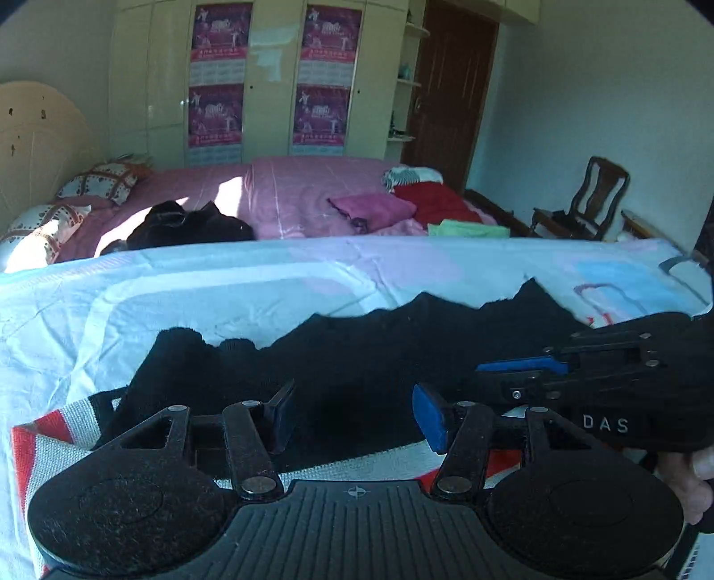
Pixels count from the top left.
how far away is the pink bed @ (277, 196) from the black garment @ (188, 223)
(Unit: millimeters) Reply in plain English. It comes to 448 millimetres.
Where along the depth axis is the pale printed bedsheet @ (179, 304), counting from the camera, in millimeters? Reply in plain English. The camera is 236 millimetres from the pale printed bedsheet @ (179, 304).
How far is the pink bed @ (277, 196) beyond the black garment @ (188, 223) as seen from the camera, in millimeters? Reply in plain English. Just about 390 millimetres.
